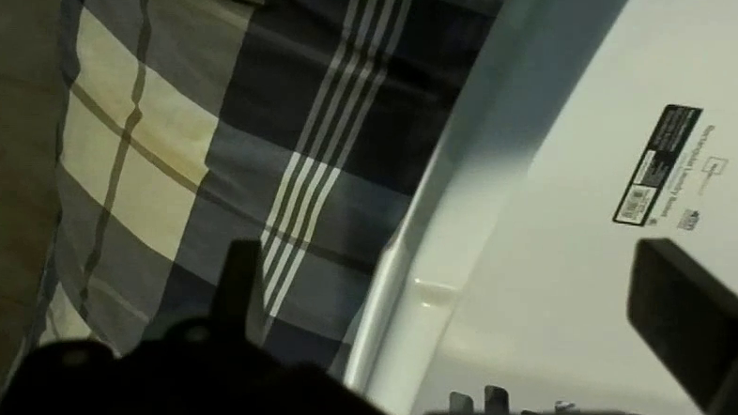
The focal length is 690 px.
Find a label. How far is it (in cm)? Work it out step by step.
Pixel: (653, 178)
Opposite edges: (640, 157), (685, 178)
Span in pixels = √((685 - 640)² + (178 - 157)²) = 50 px
Physical span ≈ 3.4 cm
Depth = focal length × physical span / span in pixels = 690 × 3.4 / 50 = 46.9 cm
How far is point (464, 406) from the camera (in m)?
0.610
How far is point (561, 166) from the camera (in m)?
0.484
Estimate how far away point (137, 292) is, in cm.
60.9
